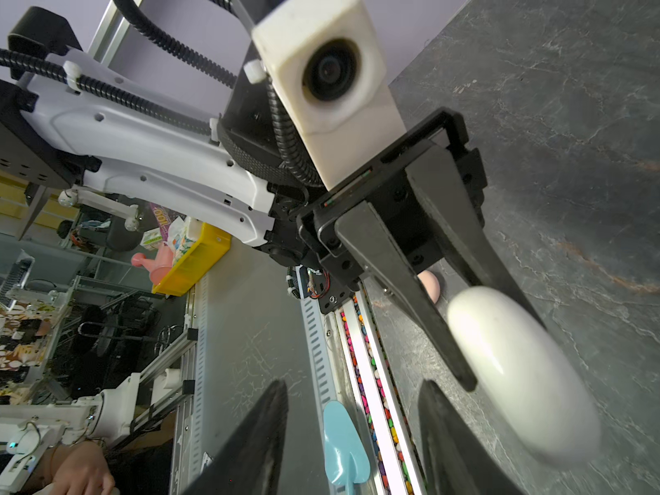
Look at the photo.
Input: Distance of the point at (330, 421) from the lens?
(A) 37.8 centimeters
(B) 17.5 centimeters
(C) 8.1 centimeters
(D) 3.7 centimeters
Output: A
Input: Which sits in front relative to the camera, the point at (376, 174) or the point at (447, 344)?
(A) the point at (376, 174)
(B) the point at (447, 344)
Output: B
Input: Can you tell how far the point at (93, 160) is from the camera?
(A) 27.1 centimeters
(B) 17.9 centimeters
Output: A
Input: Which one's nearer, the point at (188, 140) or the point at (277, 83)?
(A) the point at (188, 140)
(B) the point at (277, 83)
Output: B
